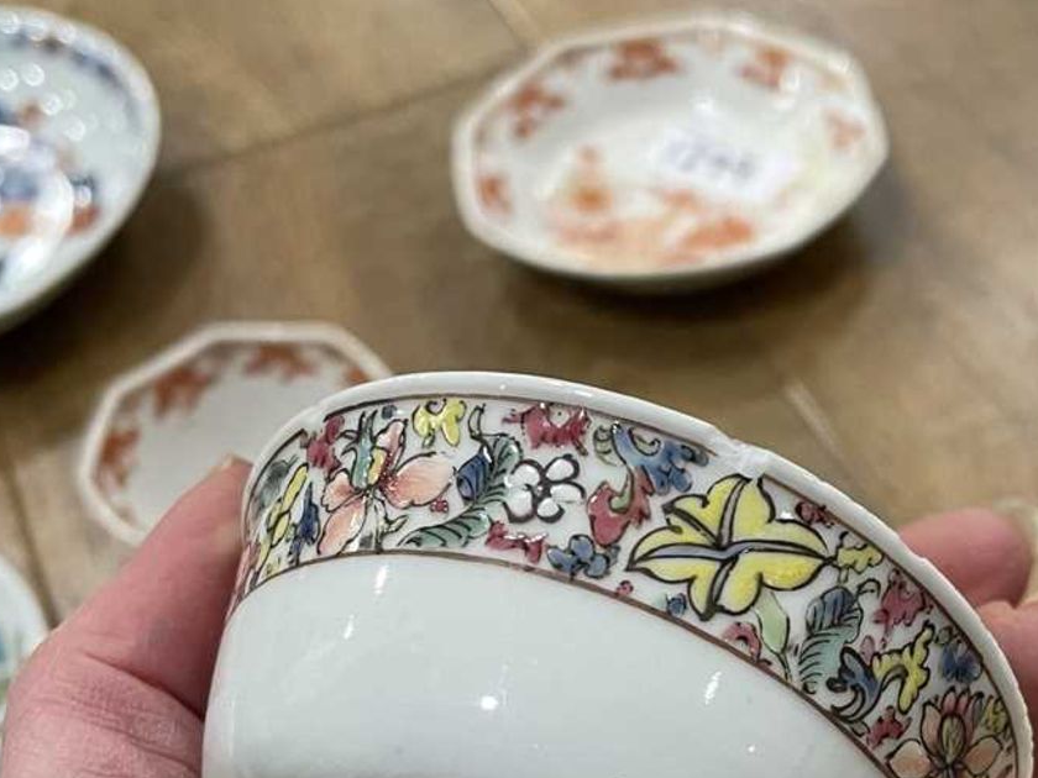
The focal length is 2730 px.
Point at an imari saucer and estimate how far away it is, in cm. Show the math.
Position in the image: (667, 150)
Endpoints: (454, 174), (881, 121)
Apparent size = sqrt((881 - 454)**2 + (174 - 121)**2) = 430 px
Real size ~ 9.5 cm
Distance from the camera = focal length * real size / apparent size = 2730 * 9.5 / 430 = 60.3 cm
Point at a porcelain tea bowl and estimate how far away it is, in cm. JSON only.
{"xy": [582, 757], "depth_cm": 30.4}
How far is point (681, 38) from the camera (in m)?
0.628
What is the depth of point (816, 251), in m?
0.574
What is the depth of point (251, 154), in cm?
61.5
